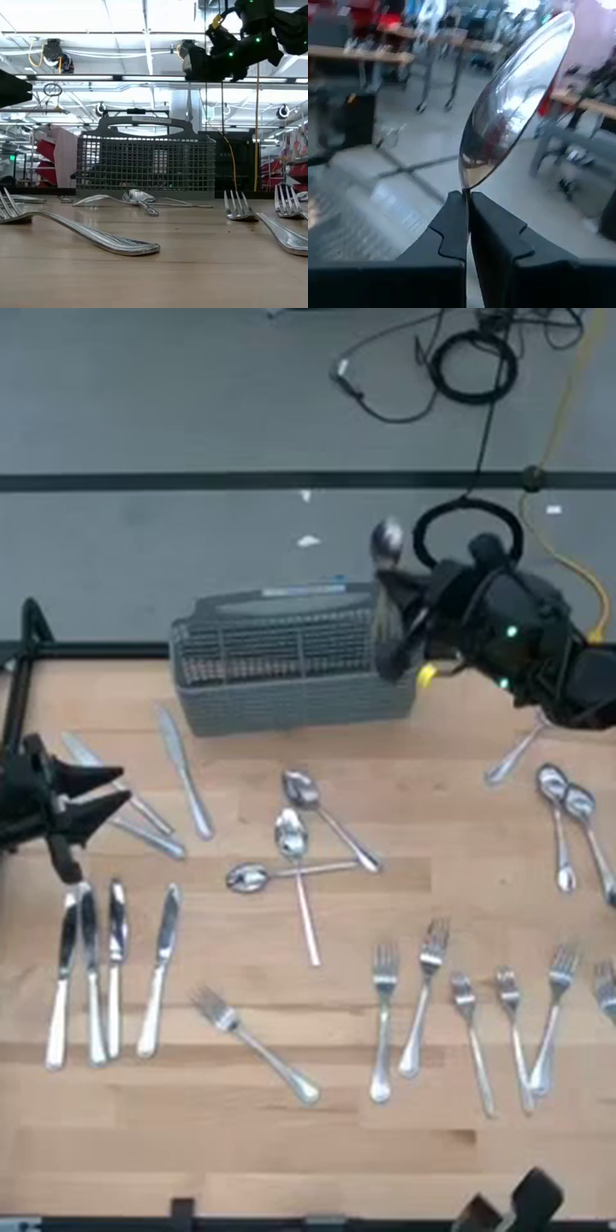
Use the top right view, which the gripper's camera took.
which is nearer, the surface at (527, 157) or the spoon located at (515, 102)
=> the spoon located at (515, 102)
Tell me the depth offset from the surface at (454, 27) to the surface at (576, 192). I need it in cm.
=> about -100 cm
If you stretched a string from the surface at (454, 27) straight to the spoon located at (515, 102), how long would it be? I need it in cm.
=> about 380 cm
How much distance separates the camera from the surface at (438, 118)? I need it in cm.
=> about 364 cm
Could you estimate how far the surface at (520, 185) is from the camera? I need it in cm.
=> about 248 cm
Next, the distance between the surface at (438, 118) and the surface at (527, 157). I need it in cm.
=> about 127 cm
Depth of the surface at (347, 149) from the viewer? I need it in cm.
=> about 239 cm
